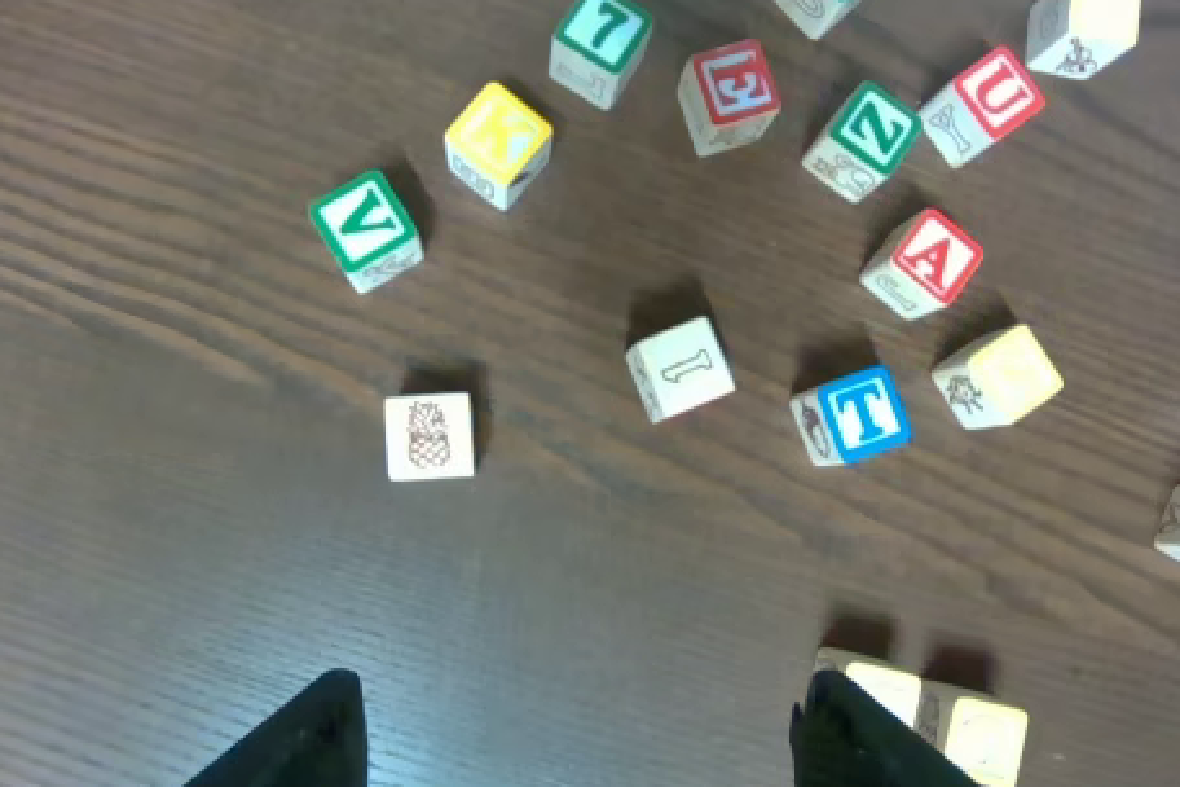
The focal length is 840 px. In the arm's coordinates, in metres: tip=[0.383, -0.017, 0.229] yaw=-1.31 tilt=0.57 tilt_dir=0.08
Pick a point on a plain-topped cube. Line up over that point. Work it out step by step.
Plain-topped cube: at (1082, 16)
Going straight down, the gripper lands at: (500, 574)
Error right in the picture ≈ 0.231 m
Error up in the picture ≈ 0.226 m
Picture right, in the arm's axes = (cos(yaw), sin(yaw)) = (cos(-1.31), sin(-1.31)) = (0.258, -0.966)
Picture up, in the arm's axes = (-sin(yaw), cos(yaw)) = (0.966, 0.258)
Move = error right × picture right + error up × picture up = 0.231 × (0.258, -0.966) + 0.226 × (0.966, 0.258) = (0.278, -0.165) m
Target = tip + move = (0.383, -0.017) + (0.278, -0.165) = (0.661, -0.182) m
Distance to move = √(0.278² + (-0.165)²) = 0.323 m
Lined up to begin with (within 0.02 m)? 0.323 ≥ 0.02, so no
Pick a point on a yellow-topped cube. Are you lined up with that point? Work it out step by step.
Yellow-topped cube: at (498, 138)
Going straight down, the gripper lands at: (500, 574)
Error right in the picture ≈ -0.004 m
Error up in the picture ≈ 0.162 m
Picture right, in the arm's axes = (cos(yaw), sin(yaw)) = (cos(-1.31), sin(-1.31)) = (0.258, -0.966)
Picture up, in the arm's axes = (-sin(yaw), cos(yaw)) = (0.966, 0.258)
Move = error right × picture right + error up × picture up = -0.004 × (0.258, -0.966) + 0.162 × (0.966, 0.258) = (0.155, 0.046) m
Target = tip + move = (0.383, -0.017) + (0.155, 0.046) = (0.538, 0.029) m
Distance to move = √(0.155² + 0.046²) = 0.162 m
Lined up (within 0.02 m)? 0.162 ≥ 0.02, so no
